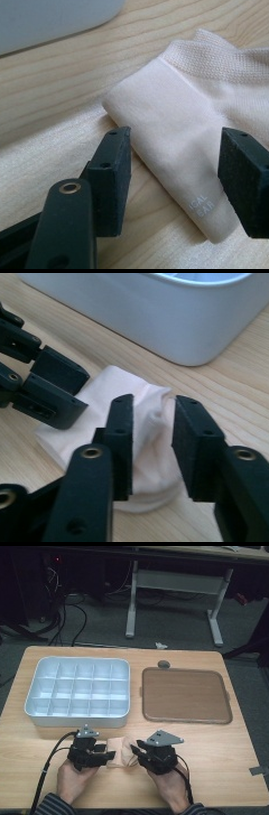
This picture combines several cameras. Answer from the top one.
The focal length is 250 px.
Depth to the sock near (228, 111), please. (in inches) about 4.5 inches
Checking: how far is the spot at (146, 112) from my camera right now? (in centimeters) about 10.0 centimeters
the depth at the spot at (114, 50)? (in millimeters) about 141 millimeters
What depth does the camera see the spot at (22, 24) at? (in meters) about 0.108 meters
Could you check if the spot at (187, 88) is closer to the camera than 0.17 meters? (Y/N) Y
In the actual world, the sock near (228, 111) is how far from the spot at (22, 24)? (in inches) about 3.9 inches
